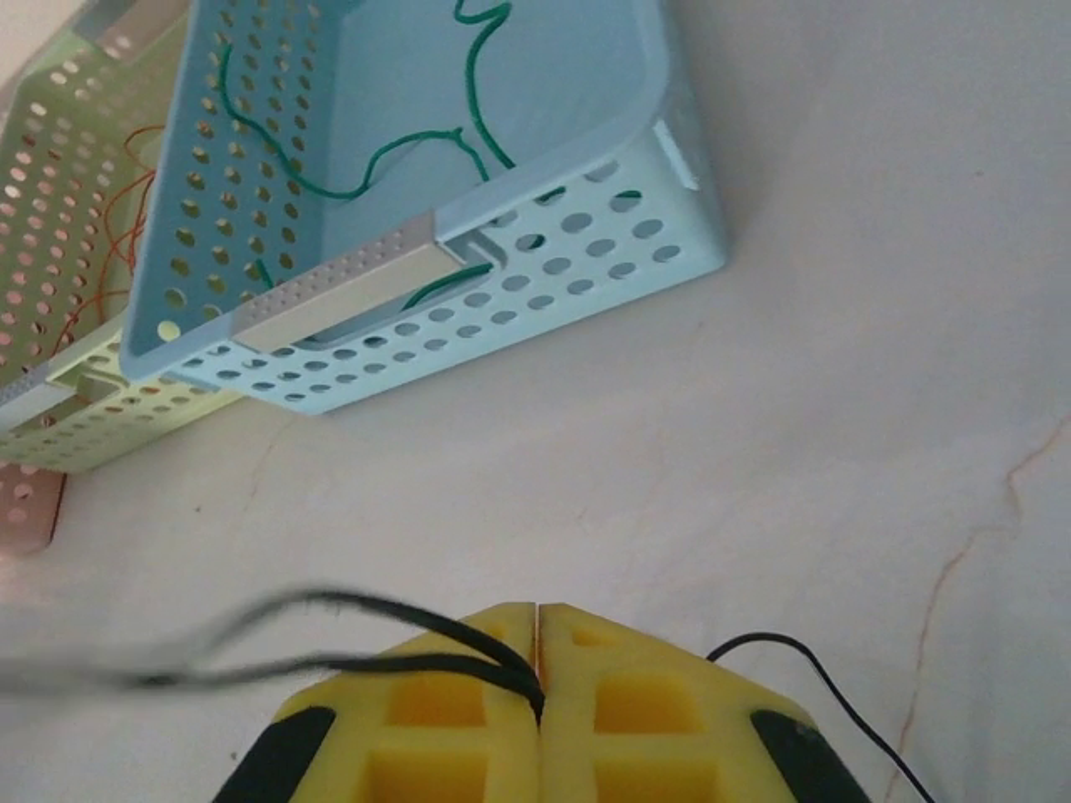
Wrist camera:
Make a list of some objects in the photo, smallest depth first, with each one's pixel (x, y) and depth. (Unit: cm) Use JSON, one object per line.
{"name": "blue plastic basket", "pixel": [255, 283], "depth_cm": 28.7}
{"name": "green wire", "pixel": [454, 136], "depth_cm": 30.1}
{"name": "light yellow plastic basket", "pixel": [67, 158], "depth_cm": 45.4}

